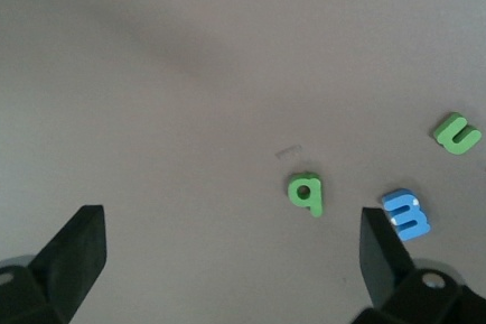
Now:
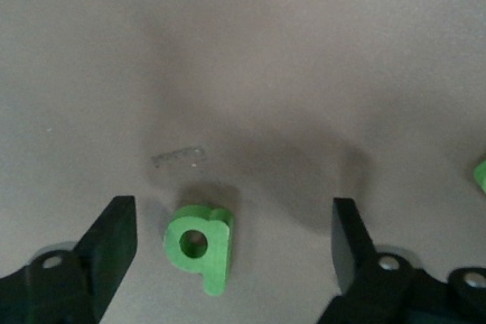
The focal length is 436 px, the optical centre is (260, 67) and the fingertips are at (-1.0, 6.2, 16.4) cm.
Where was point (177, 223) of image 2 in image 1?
[294, 183]
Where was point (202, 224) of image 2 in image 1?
[306, 182]
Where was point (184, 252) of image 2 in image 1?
[299, 197]
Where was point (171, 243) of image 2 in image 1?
[292, 193]
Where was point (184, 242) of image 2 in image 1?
[298, 192]
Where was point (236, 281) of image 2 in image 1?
[327, 208]
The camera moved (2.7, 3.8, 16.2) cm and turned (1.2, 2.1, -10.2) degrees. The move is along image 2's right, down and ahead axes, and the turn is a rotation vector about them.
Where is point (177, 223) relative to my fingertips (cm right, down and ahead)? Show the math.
In image 1: (294, 183)
Lens distortion: small
Without the rotation = (294, 183) rotated by (-1.2, -2.1, 10.2) degrees = (256, 195)
Disparity in x = 256 - 177 = 79 px
Pixels from centre = 256 - 260 = -4 px
Depth = (focal length * move right - pixels from centre * move ahead) / disparity = (436 * 2.7 - (-4) * 16.2) / 79 = (1177.2 - (-64.8)) / 79 = 1242 / 79 = 15.7 cm
Right of the camera = (x - centre x) * depth / focal length = (177 - 260) * 15.7 / 436 = -3.0 cm
Down from the camera = (y - centre y) * depth / focal length = (223 - 67) * 15.7 / 436 = 5.6 cm
From the fingertips = (right, down, depth) - fingertips = (-3.0, 5.6, 15.7) - (-1.0, 6.2, 16.4) = (-2.0, -0.6, -0.7) cm
Would the fingertips close on that exact spot? yes
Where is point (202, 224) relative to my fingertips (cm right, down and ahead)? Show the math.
In image 1: (306, 182)
Lens distortion: small
Without the rotation = (306, 182) rotated by (-1.2, -2.1, 10.2) degrees = (268, 196)
Disparity in x = 268 - 202 = 66 px
Pixels from centre = 268 - 260 = 8 px
Depth = (focal length * move right - pixels from centre * move ahead) / disparity = (436 * 2.7 - 8 * 16.2) / 66 = (1177.2 - 129.6) / 66 = 1047.6 / 66 = 15.9 cm
Right of the camera = (x - centre x) * depth / focal length = (202 - 260) * 15.9 / 436 = -2.1 cm
Down from the camera = (y - centre y) * depth / focal length = (224 - 67) * 15.9 / 436 = 5.7 cm
From the fingertips = (right, down, depth) - fingertips = (-2.1, 5.7, 15.9) - (-1.0, 6.2, 16.4) = (-1.1, -0.5, -0.5) cm
Would the fingertips close on that exact spot? yes
